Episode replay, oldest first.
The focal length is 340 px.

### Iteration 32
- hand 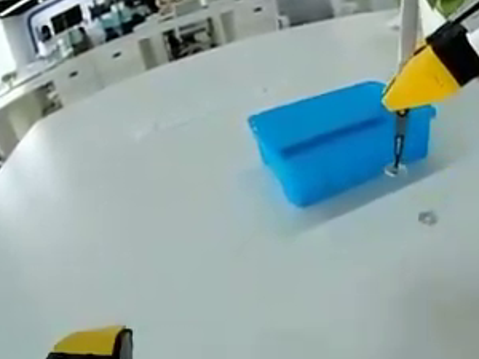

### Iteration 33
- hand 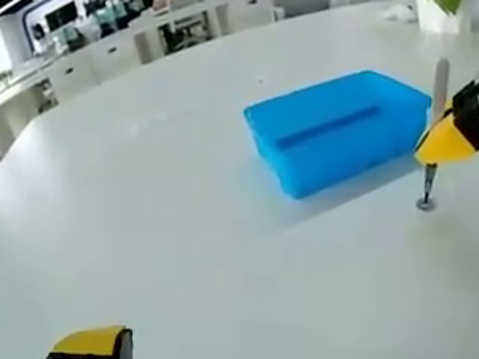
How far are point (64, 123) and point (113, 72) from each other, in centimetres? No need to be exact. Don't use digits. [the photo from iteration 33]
One hundred eighty-four centimetres
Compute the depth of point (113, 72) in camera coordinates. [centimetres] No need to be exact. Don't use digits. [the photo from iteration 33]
Two hundred forty-one centimetres
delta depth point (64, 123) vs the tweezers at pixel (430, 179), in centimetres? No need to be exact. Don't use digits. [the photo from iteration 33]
Fifty-five centimetres
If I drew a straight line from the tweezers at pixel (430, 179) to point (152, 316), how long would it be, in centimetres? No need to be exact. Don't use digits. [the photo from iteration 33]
Twenty-five centimetres
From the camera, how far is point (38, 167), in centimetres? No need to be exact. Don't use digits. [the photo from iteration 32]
Sixty-four centimetres
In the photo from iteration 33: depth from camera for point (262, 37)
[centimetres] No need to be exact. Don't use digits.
Eighty-nine centimetres
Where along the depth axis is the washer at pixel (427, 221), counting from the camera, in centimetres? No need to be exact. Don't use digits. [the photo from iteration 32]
Twenty-five centimetres
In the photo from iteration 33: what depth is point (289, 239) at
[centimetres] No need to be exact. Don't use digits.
Twenty-seven centimetres
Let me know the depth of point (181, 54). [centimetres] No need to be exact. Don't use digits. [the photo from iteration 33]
Ninety-nine centimetres
